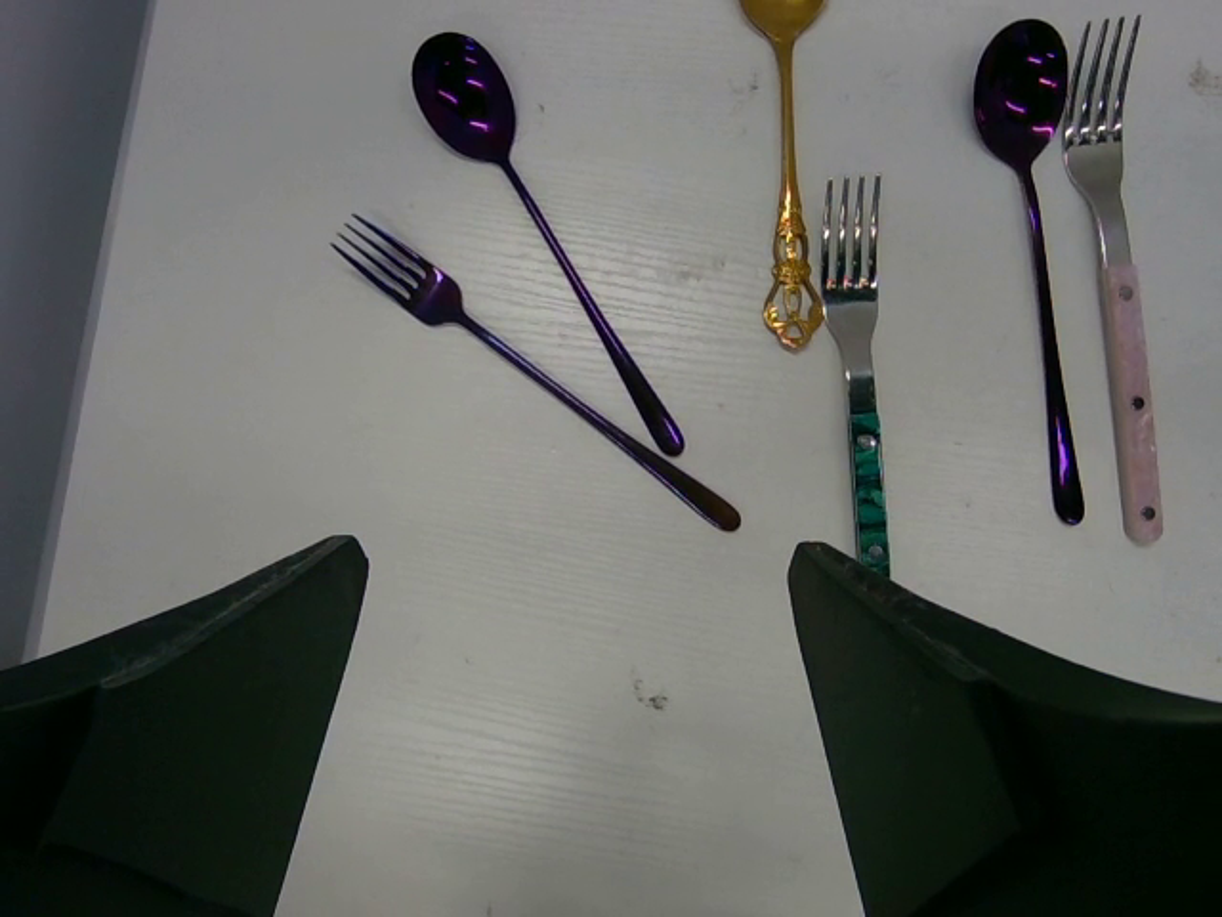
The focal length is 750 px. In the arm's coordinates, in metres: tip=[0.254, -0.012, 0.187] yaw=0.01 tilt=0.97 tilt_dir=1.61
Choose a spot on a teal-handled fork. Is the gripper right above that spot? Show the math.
Teal-handled fork: pixel (850, 237)
Spot straight below the gripper: (609, 545)
Error right in the image ≈ 0.106 m
Error up in the image ≈ 0.133 m
Image right, in the arm's axes = (cos(yaw), sin(yaw)) = (cos(0.01), sin(0.01)) = (1.000, 0.010)
Image up, in the arm's axes = (-sin(yaw), cos(yaw)) = (-0.010, 1.000)
Move = error right × image right + error up × image up = 0.106 × (1.000, 0.010) + 0.133 × (-0.010, 1.000) = (0.105, 0.134) m
New position = tip + move = (0.254, -0.012) + (0.105, 0.134) = (0.359, 0.122) m
Length of the move = √(0.105² + 0.134²) = 0.170 m
Lined up (within 0.02 m)? 0.170 ≥ 0.02, so no
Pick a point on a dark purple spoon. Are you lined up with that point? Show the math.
Dark purple spoon: pixel (464, 96)
Spot straight below the gripper: (609, 545)
Error right in the image ≈ -0.061 m
Error up in the image ≈ 0.192 m
Image right, in the arm's axes = (cos(yaw), sin(yaw)) = (cos(0.01), sin(0.01)) = (1.000, 0.010)
Image up, in the arm's axes = (-sin(yaw), cos(yaw)) = (-0.010, 1.000)
Move = error right × image right + error up × image up = -0.061 × (1.000, 0.010) + 0.192 × (-0.010, 1.000) = (-0.063, 0.191) m
New position = tip + move = (0.254, -0.012) + (-0.063, 0.191) = (0.191, 0.179) m
Length of the move = √((-0.063)² + 0.191²) = 0.201 m
Lined up (within 0.02 m)? 0.201 ≥ 0.02, so no
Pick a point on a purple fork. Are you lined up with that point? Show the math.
Purple fork: pixel (401, 272)
Spot straight below the gripper: (609, 545)
Error right in the image ≈ -0.093 m
Error up in the image ≈ 0.121 m
Image right, in the arm's axes = (cos(yaw), sin(yaw)) = (cos(0.01), sin(0.01)) = (1.000, 0.010)
Image up, in the arm's axes = (-sin(yaw), cos(yaw)) = (-0.010, 1.000)
Move = error right × image right + error up × image up = -0.093 × (1.000, 0.010) + 0.121 × (-0.010, 1.000) = (-0.094, 0.120) m
New position = tip + move = (0.254, -0.012) + (-0.094, 0.120) = (0.160, 0.108) m
Length of the move = √((-0.094)² + 0.120²) = 0.152 m
Lined up (within 0.02 m)? 0.152 ≥ 0.02, so no
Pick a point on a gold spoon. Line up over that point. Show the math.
Gold spoon: pixel (791, 258)
Spot straight below the gripper: (609, 545)
Error right in the image ≈ 0.080 m
Error up in the image ≈ 0.124 m
Image right, in the arm's axes = (cos(yaw), sin(yaw)) = (cos(0.01), sin(0.01)) = (1.000, 0.010)
Image up, in the arm's axes = (-sin(yaw), cos(yaw)) = (-0.010, 1.000)
Move = error right × image right + error up × image up = 0.080 × (1.000, 0.010) + 0.124 × (-0.010, 1.000) = (0.079, 0.125) m
New position = tip + move = (0.254, -0.012) + (0.079, 0.125) = (0.333, 0.113) m
Length of the move = √(0.079² + 0.125²) = 0.148 m
Lined up already (within 0.02 m)? 0.148 ≥ 0.02, so no
